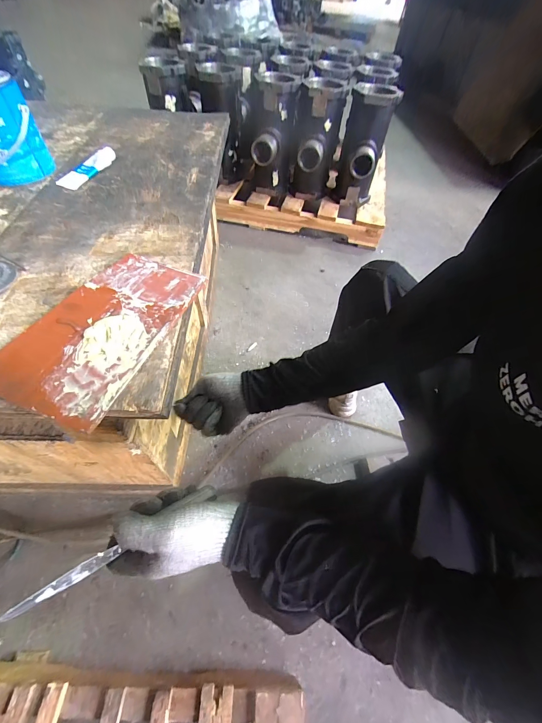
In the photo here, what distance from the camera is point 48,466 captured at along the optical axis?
0.585 meters

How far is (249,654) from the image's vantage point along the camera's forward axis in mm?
595

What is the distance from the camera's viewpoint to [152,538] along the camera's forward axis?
246 mm

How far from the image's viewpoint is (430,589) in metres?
0.251

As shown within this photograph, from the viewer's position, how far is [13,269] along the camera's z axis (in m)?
0.482

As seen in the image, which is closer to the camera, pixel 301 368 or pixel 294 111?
pixel 301 368

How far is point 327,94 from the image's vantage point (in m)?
1.040

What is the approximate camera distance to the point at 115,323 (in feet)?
1.391

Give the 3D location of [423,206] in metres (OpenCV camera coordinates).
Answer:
(0.853, -0.863, 1.647)

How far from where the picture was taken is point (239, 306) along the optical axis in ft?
3.785

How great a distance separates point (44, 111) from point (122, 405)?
1.066 m

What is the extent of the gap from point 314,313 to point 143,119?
0.819 meters

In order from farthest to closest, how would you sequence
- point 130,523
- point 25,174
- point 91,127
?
1. point 91,127
2. point 25,174
3. point 130,523

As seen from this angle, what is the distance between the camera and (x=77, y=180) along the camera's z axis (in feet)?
2.165

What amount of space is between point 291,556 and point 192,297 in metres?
0.373

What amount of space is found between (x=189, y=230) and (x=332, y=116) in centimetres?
91.8

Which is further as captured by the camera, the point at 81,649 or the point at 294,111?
the point at 294,111

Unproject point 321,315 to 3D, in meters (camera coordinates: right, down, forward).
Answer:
(0.195, -0.179, 1.146)

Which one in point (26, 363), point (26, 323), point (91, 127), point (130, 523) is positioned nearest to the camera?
point (130, 523)

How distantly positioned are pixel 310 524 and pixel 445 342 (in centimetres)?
30.6

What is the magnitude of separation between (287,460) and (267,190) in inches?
47.24

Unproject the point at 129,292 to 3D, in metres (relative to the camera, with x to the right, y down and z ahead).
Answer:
(-0.224, -0.109, 0.467)
